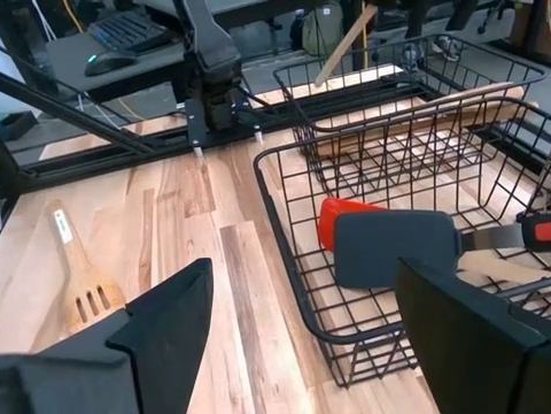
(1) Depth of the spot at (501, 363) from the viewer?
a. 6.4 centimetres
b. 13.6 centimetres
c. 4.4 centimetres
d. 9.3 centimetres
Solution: a
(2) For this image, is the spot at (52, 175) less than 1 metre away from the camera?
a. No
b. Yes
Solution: b
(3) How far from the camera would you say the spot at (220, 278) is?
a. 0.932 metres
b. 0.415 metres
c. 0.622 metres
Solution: b
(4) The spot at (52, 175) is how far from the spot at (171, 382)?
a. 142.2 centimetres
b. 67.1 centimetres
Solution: b
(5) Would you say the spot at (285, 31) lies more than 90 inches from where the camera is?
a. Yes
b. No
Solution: a
